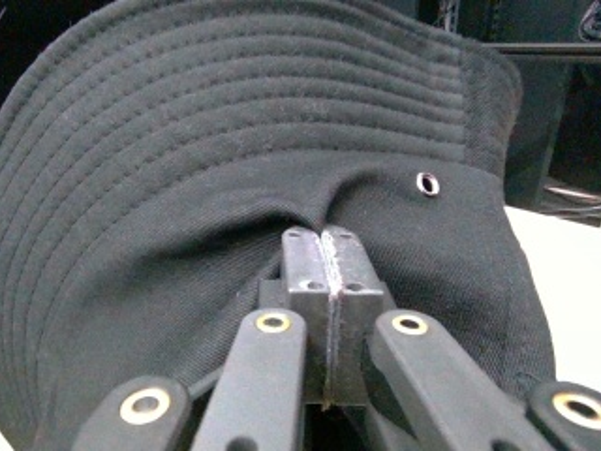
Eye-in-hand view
Q: For the spot at pixel <391, 414> and the spot at pixel <124, 89>, whose distance to the camera is larger? Use a full sentence.
A: Depth comparison of the spot at pixel <391, 414> and the spot at pixel <124, 89>: the farther is the spot at pixel <124, 89>.
Q: What is the Euclidean distance between the spot at pixel <528, 220> and the spot at pixel <391, 414>? Use a full sentence.
A: Between the spot at pixel <528, 220> and the spot at pixel <391, 414>, the distance is 0.510 m.
Q: what is distance of the spot at pixel <209, 279> to the camera
Use a full sentence.
A: Relative to the camera, the spot at pixel <209, 279> sits at a depth of 0.093 m.
Q: Could you check if the spot at pixel <237, 203> is closer to the camera than 0.04 m?
A: No
Q: what is distance of the spot at pixel <590, 102> to the camera
Use a full sentence.
A: The estimated depth of the spot at pixel <590, 102> from the camera is 1.823 m.
Q: In three-dimensional space, how far apart are the spot at pixel <209, 279> and the spot at pixel <124, 89>? Use a full sentence.
A: The spot at pixel <209, 279> and the spot at pixel <124, 89> are 0.073 m apart.
